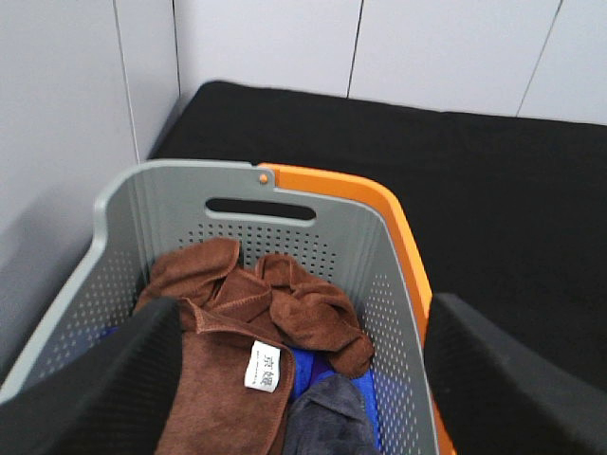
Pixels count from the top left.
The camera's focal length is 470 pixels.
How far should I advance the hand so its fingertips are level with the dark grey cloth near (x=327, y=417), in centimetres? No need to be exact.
~20 centimetres

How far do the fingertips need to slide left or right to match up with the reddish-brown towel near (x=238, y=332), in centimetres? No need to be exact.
left by 4 centimetres

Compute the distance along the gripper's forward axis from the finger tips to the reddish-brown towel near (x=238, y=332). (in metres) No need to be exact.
~0.20 metres

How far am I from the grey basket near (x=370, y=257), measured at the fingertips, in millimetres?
~360 millimetres

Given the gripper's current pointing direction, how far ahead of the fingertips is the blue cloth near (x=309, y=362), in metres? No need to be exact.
~0.26 metres

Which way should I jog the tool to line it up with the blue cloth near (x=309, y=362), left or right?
right

